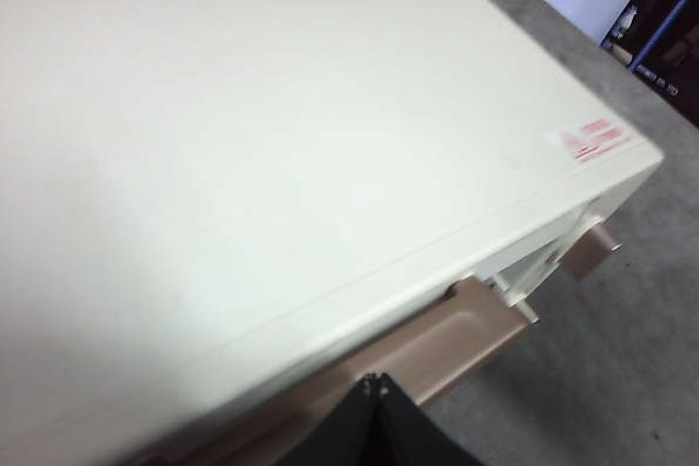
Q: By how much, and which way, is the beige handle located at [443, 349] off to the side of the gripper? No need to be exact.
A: 2 centimeters right
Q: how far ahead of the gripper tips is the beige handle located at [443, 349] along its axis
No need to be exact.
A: about 4 centimeters
